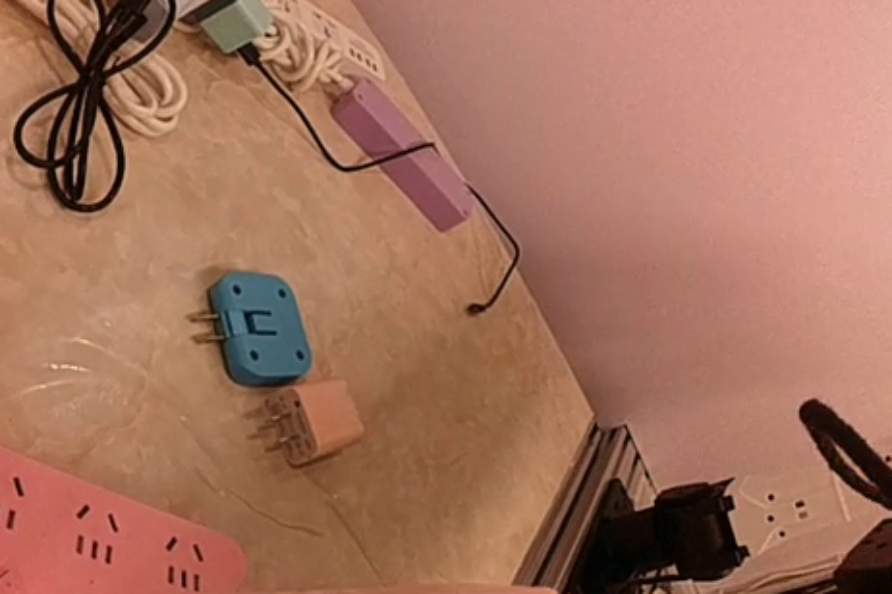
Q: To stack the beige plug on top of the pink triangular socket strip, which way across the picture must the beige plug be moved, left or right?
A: left
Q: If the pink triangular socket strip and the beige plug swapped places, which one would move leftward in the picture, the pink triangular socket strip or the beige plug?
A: the beige plug
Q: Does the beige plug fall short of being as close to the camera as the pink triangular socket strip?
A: yes
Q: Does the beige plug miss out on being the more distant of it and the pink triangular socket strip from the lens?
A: no
